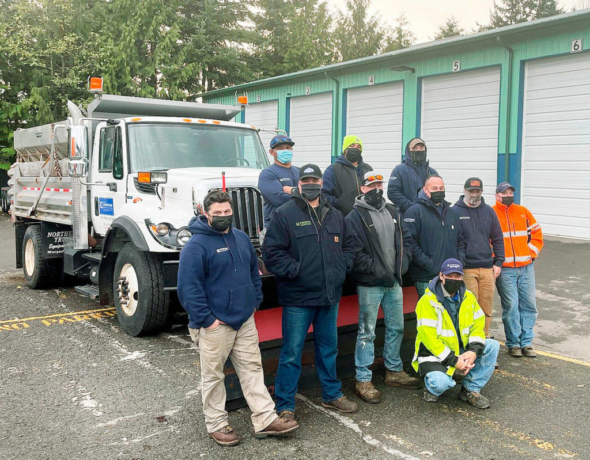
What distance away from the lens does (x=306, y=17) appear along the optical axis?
40594mm

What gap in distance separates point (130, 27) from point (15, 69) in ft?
17.2

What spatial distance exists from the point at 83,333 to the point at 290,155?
11.0 feet

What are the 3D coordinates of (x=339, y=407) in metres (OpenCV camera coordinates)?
(0.35, 1.43, 4.88)

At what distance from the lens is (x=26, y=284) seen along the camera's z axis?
34.1 feet

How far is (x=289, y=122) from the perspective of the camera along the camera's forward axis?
22625 millimetres

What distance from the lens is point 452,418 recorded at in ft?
15.6

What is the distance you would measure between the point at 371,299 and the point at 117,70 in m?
24.9

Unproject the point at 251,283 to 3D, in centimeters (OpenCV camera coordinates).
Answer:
(-32, 39, 444)

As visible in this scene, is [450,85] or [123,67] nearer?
[450,85]

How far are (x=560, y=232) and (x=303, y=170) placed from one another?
37.0ft

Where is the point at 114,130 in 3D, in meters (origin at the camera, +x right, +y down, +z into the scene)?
(-2.28, -1.25, 7.66)

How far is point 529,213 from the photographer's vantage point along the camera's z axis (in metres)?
6.66

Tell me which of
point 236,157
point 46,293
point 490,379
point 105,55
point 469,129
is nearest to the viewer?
point 490,379

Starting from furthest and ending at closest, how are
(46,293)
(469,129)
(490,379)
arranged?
(469,129) > (46,293) > (490,379)

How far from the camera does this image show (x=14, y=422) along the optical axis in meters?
4.69

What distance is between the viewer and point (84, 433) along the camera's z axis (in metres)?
4.46

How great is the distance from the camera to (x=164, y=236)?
257 inches

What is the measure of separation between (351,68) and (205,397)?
16.6 metres

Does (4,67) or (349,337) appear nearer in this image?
(349,337)

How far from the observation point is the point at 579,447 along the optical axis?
4.23m

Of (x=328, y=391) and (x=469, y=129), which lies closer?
(x=328, y=391)

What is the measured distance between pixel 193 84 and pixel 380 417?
31.6 m
